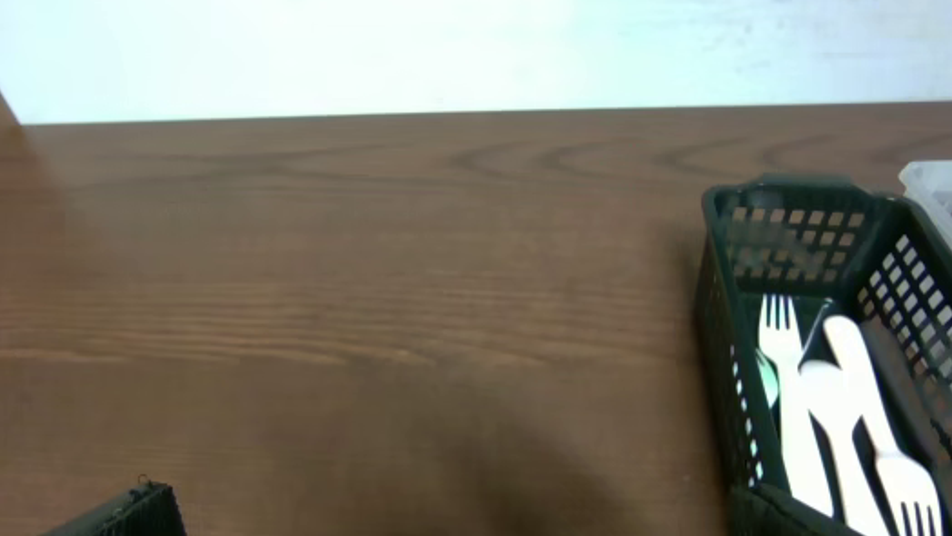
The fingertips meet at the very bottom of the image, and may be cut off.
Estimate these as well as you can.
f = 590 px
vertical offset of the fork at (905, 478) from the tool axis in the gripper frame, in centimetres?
Down by 15.1 centimetres.

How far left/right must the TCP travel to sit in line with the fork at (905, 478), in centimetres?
Right by 24.9 centimetres.

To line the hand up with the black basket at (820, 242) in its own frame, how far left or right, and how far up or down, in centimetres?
Right by 24.8 centimetres, down by 6.1 centimetres.

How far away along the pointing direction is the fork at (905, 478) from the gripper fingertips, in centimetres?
17.4 centimetres.

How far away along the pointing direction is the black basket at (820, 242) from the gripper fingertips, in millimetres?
299 millimetres.

